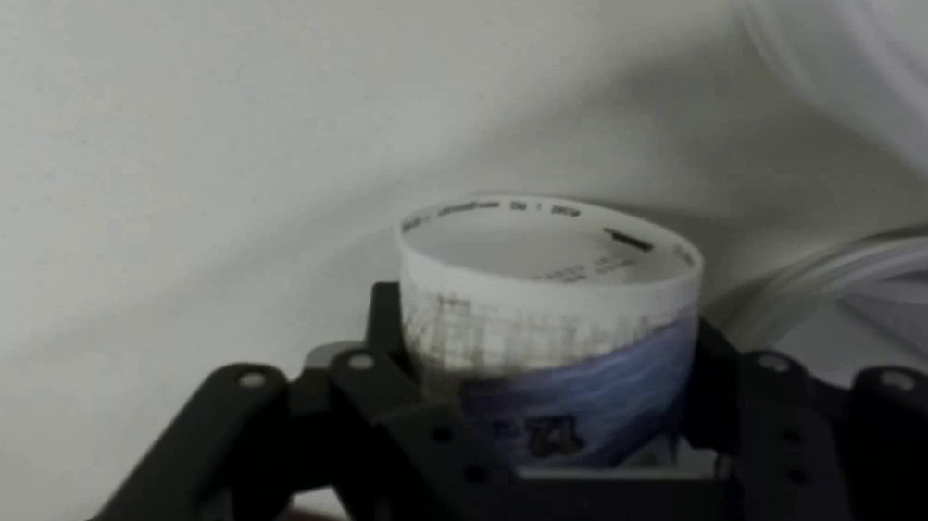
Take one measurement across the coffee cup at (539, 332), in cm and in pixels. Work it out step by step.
Physical size ~ 5.6 cm
Opposite edges: (403, 332), (697, 332)
Size in pixels = 697 - 403 = 294 px
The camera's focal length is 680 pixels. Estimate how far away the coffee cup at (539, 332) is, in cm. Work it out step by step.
Depth = focal length * physical size / size in pixels = 680 * 5.6 / 294 = 13.0 cm
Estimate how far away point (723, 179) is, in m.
0.166
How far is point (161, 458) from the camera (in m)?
0.096
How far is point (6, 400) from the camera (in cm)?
19.9
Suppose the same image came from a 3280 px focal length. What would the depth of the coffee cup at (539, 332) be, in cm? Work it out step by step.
Depth = focal length * physical size / size in pixels = 3280 * 5.6 / 294 = 62.5 cm
